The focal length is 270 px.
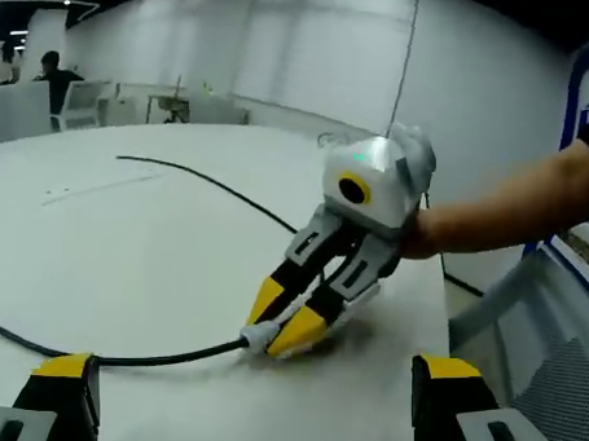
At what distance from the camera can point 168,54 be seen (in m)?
2.970

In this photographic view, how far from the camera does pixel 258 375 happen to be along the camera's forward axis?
0.186 m

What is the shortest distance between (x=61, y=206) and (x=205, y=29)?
11.366 ft

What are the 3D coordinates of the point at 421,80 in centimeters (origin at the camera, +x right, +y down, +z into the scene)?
(115.5, -122.2, 199.6)

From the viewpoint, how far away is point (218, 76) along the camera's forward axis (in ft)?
9.188

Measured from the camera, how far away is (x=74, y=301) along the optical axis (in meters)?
0.175

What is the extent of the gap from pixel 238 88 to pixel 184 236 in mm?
2873

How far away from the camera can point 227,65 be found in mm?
2725

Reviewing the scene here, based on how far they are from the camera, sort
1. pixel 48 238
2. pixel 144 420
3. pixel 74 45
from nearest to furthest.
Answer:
pixel 144 420 < pixel 48 238 < pixel 74 45

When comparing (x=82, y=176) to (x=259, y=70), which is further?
(x=259, y=70)

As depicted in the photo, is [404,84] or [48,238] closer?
[48,238]

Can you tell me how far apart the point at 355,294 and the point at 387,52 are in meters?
2.610

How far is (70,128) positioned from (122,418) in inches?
114.29

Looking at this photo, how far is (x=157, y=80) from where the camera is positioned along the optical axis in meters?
3.150

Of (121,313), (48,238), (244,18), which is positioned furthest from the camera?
(244,18)

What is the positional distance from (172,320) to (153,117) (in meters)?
3.465

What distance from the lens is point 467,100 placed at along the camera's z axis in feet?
6.071

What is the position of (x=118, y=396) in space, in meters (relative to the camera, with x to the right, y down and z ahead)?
(-0.113, 0.118, 0.125)

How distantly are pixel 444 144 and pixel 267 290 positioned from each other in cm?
238.8

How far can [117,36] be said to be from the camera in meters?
3.264

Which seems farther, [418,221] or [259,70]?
[259,70]

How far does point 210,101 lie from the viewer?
1619 mm

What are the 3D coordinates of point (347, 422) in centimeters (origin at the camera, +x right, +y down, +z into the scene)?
(4.7, 15.3, 16.6)
